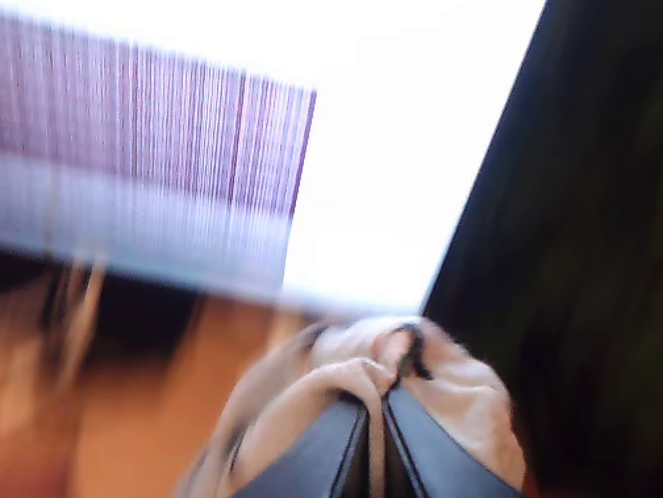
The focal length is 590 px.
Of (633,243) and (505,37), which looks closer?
(505,37)

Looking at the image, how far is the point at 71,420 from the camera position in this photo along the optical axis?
439 millimetres

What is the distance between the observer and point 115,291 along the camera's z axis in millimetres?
519

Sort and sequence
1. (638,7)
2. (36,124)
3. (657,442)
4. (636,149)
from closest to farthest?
1. (638,7)
2. (636,149)
3. (36,124)
4. (657,442)

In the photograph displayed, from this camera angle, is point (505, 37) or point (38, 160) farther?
point (38, 160)

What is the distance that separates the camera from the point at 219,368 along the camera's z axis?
1.624ft

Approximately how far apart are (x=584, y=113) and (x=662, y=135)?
43 mm

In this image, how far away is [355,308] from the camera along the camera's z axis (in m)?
0.439

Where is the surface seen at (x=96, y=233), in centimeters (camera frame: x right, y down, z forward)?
(-16.1, -1.0, 42.3)

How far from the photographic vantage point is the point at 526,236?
39.9 cm

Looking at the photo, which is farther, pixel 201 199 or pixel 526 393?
pixel 526 393

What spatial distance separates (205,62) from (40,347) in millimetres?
270

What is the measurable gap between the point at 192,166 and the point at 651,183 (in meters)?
0.273

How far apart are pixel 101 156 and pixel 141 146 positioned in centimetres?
2.8

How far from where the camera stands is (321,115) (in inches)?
13.51

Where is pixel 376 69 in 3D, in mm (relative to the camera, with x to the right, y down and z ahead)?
(24, -96, 322)

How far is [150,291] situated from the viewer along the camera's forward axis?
0.529 m

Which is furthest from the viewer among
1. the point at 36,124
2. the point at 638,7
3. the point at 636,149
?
the point at 36,124

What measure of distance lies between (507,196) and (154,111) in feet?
0.724

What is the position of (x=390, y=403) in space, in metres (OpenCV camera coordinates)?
(0.011, 0.030, 0.113)

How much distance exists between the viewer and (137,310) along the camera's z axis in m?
0.512

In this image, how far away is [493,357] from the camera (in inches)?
18.50

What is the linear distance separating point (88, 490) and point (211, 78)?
0.920 ft
